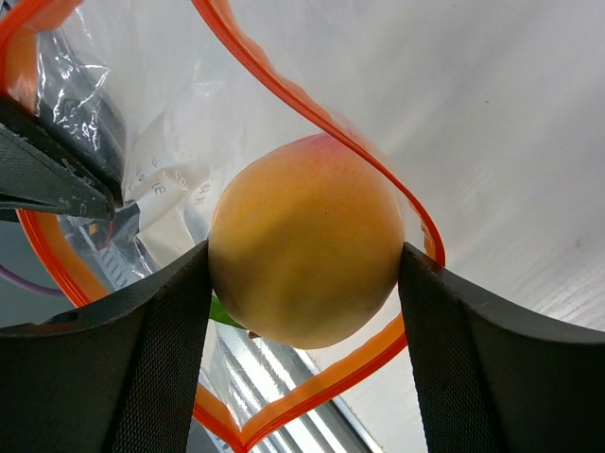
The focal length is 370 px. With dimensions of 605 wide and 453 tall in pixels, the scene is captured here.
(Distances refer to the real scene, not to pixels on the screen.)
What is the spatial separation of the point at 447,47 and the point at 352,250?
206 mm

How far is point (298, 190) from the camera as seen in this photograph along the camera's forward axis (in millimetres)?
122

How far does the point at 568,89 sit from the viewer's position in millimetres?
225

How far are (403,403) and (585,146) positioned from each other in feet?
0.719

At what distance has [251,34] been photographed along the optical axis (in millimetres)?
323

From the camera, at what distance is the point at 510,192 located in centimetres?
24.3

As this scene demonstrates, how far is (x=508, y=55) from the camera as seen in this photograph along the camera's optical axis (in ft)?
0.784

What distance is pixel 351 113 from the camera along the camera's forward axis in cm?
29.1

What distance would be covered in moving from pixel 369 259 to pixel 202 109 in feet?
0.918

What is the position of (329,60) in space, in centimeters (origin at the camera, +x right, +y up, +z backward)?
(1.8, 13.6, -29.7)

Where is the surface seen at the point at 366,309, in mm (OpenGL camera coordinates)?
(21, -28, -131)

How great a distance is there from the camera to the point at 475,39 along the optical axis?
247 mm

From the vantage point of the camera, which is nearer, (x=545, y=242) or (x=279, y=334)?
(x=279, y=334)

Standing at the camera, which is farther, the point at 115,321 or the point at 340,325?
the point at 340,325

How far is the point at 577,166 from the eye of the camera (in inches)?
8.86

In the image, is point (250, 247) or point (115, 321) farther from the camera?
point (250, 247)

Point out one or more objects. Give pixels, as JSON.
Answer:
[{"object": "red-orange zipper", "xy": [318, 118]}, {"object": "clear zip-top bag", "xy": [454, 123]}]

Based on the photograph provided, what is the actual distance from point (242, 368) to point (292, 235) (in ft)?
0.907
